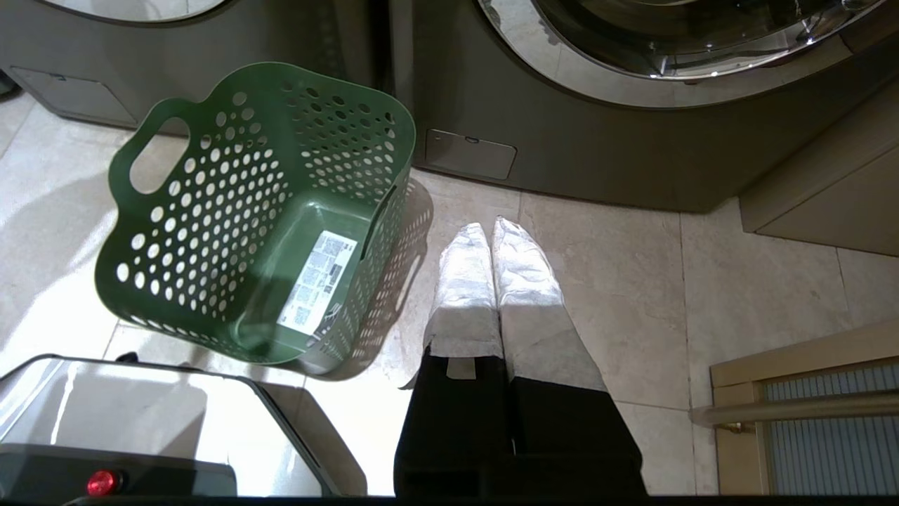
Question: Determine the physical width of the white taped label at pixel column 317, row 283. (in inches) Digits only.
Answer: 2.7

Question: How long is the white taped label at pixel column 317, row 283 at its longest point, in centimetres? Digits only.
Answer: 19.1

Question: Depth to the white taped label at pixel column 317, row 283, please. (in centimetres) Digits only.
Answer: 83.6

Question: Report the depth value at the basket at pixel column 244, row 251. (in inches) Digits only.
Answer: 30.5

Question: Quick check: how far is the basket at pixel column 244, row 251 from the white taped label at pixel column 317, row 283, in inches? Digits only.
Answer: 5.3

